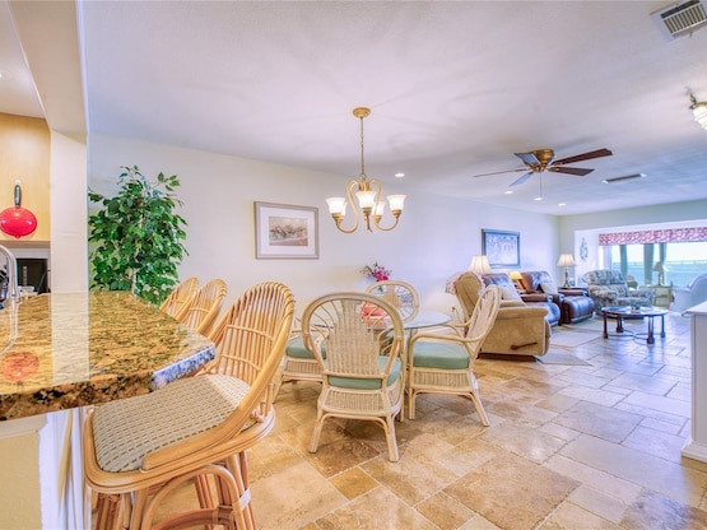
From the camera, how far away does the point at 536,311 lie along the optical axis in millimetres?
3936

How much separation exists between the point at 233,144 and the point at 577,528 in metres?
3.57

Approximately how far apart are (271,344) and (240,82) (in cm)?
191

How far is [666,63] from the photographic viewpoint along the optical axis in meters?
2.18

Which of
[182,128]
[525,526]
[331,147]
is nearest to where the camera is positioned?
[525,526]

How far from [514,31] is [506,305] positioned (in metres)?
3.23

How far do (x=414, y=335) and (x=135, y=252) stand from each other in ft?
7.34

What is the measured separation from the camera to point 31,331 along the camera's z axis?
708mm

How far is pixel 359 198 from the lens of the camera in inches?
107

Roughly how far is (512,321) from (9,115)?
16.0ft

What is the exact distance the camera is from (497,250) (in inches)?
275

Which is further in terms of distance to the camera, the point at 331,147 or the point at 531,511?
the point at 331,147

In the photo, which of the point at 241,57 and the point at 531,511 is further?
the point at 241,57

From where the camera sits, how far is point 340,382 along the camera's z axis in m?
2.04

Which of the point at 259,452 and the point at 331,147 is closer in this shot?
the point at 259,452

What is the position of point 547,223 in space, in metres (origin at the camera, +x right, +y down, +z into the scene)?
(4.62, -1.00, 8.45)

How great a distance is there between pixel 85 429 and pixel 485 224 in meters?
6.86

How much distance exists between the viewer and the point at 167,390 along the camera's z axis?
1038 mm

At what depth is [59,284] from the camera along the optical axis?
7.16 ft

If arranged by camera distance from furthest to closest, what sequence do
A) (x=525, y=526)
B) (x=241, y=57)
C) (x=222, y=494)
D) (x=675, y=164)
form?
(x=675, y=164), (x=241, y=57), (x=525, y=526), (x=222, y=494)

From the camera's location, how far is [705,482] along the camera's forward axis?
182cm

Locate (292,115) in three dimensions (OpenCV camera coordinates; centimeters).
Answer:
(-49, -119, 267)

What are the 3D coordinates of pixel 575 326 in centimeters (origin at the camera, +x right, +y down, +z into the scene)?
(372, 104, 596)
